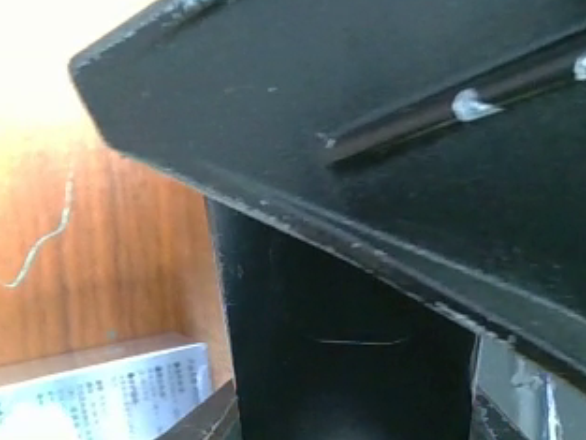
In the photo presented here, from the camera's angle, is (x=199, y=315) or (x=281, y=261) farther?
(x=199, y=315)

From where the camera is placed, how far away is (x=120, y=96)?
95 mm

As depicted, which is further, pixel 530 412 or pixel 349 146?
pixel 530 412

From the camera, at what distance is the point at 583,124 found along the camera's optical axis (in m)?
0.063

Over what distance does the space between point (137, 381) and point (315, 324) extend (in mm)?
136

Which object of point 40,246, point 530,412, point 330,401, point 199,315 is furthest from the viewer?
point 530,412

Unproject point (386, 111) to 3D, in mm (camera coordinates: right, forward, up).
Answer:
(9, 73, 11)

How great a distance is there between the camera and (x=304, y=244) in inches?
4.06

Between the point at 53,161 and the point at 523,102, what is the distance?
218 millimetres

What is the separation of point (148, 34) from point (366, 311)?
0.155ft

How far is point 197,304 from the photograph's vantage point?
0.278 meters

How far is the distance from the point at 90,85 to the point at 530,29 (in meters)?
0.058

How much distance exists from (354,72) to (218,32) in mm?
17

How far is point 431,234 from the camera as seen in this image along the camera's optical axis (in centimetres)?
7.5

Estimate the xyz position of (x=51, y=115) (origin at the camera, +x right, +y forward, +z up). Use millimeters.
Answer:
(-79, 259, 34)

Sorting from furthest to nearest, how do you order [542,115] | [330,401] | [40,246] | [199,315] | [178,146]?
[199,315] > [40,246] > [330,401] > [178,146] > [542,115]

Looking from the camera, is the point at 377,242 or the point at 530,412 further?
the point at 530,412

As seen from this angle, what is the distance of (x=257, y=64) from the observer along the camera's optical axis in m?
0.080

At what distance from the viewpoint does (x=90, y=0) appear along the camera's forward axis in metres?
0.265

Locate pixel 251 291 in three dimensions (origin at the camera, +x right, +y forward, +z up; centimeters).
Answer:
(-0.6, 10.9, -1.1)

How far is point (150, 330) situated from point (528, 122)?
0.223 meters

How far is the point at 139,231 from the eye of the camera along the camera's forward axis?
0.884ft

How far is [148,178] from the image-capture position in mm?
272
